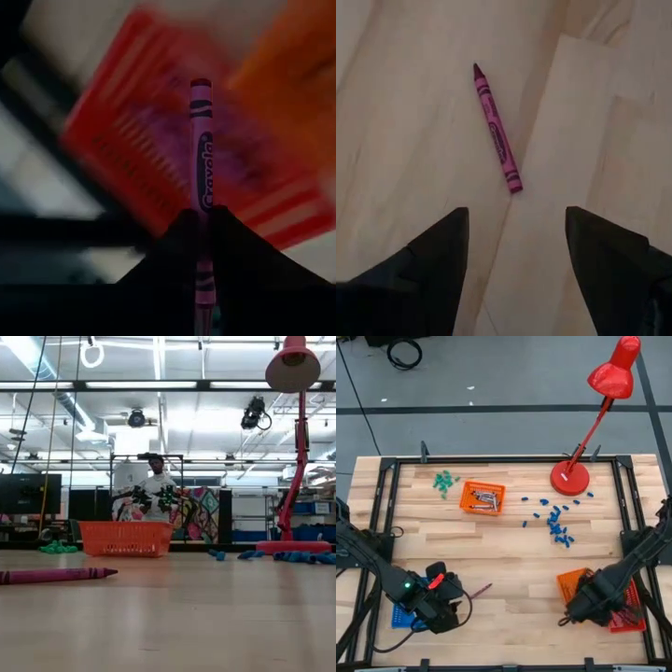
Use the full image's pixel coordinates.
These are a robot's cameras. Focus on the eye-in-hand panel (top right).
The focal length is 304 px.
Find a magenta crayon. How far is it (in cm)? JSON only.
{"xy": [496, 130], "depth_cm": 19.8}
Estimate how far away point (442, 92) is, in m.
0.208
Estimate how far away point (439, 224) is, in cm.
8.8
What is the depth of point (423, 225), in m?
0.193
